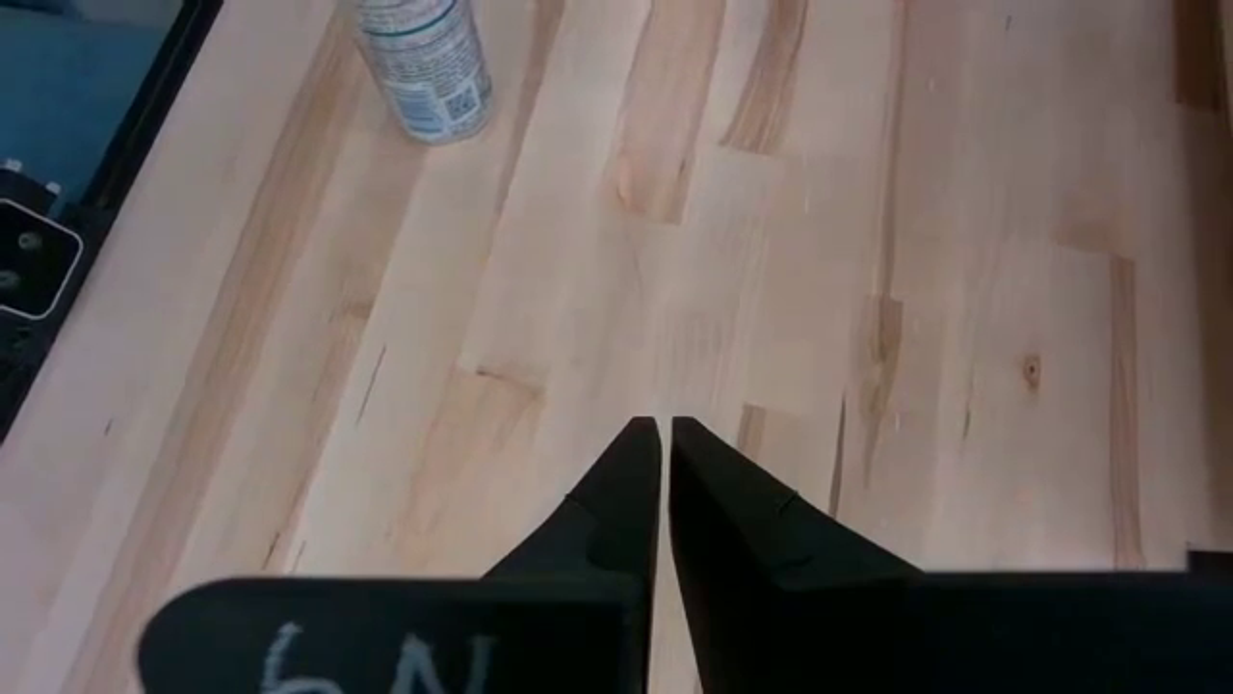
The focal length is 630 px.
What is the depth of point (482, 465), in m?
0.274
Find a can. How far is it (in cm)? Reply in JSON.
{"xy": [417, 31], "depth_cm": 24.9}
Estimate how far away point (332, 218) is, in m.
0.308
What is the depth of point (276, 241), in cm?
30.5
